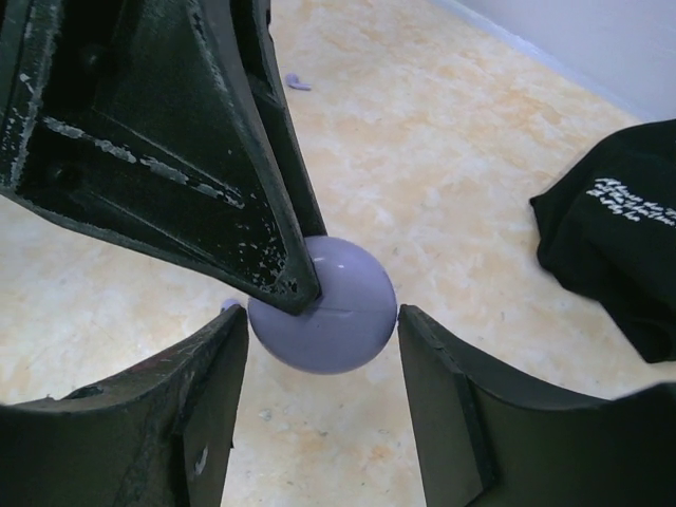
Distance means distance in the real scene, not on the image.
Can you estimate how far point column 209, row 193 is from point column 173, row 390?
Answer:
4.9 cm
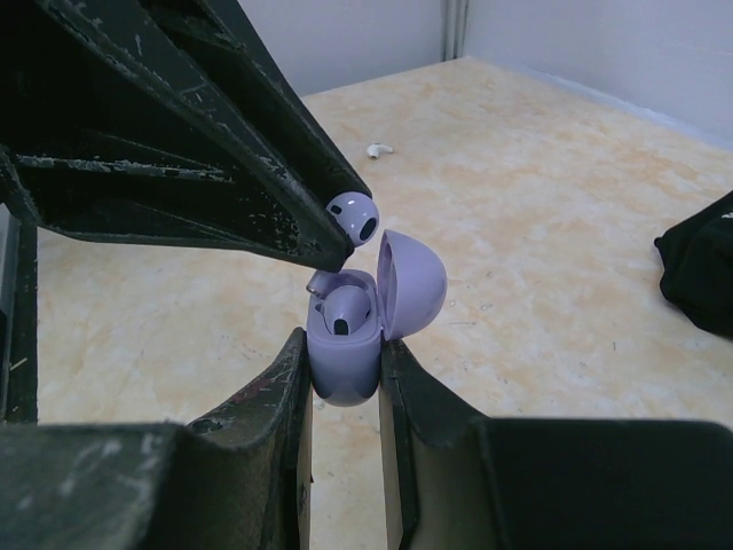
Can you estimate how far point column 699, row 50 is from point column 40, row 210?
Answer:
65.9 cm
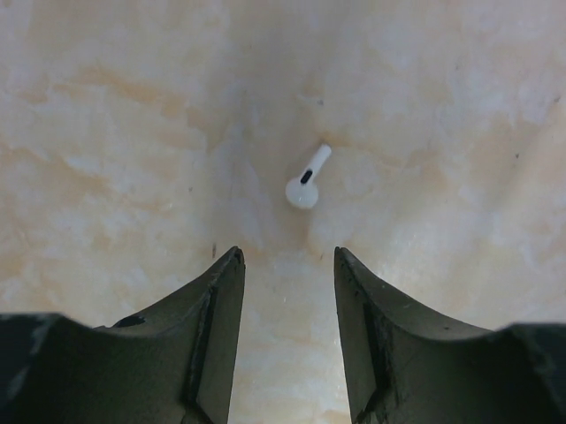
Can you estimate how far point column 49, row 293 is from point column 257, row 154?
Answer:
13.6 cm
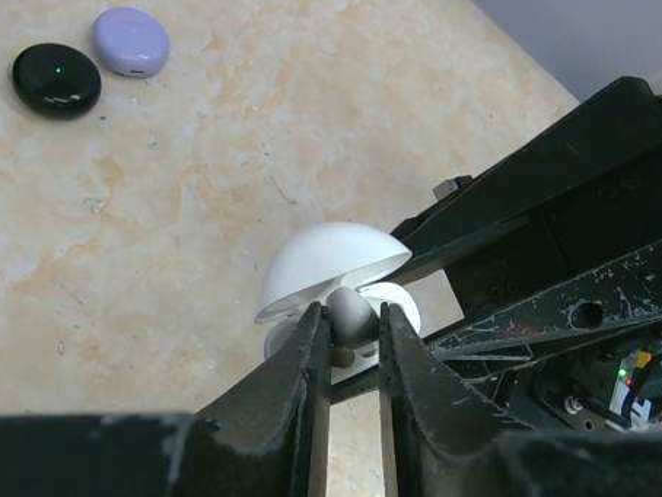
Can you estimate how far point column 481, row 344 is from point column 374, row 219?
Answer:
26.9 cm
